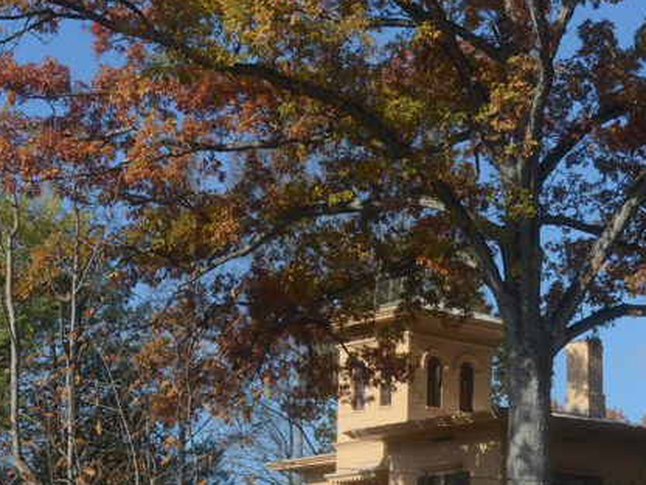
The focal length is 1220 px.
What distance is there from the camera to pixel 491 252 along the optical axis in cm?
1949

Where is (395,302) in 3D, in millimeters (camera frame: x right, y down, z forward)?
(2001, 1657, 33644)

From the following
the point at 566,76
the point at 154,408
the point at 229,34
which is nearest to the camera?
the point at 154,408

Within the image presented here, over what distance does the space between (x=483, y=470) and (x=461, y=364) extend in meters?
6.55

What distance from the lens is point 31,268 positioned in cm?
1839

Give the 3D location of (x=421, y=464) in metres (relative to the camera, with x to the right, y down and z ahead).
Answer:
(2.30, 5.17, 28.32)

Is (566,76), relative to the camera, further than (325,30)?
Yes

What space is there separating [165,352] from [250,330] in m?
6.34

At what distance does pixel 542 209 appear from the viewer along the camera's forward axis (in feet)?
68.6

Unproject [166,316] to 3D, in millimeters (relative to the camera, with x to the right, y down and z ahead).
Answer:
(-2034, 962, 15883)

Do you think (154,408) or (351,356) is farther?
(351,356)

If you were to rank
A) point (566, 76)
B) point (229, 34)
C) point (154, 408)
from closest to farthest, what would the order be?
point (154, 408) < point (229, 34) < point (566, 76)

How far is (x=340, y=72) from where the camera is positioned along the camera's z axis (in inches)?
722

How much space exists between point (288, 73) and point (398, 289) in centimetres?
1785

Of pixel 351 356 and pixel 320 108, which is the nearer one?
pixel 320 108

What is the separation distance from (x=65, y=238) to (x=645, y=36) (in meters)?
9.79

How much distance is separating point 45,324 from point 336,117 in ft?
63.4

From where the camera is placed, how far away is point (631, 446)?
27572 mm

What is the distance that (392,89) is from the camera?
62.8ft

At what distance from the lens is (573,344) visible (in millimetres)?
30106

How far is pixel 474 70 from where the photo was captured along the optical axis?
20281 mm

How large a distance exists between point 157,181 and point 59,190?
2.28m

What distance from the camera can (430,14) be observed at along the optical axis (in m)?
18.9
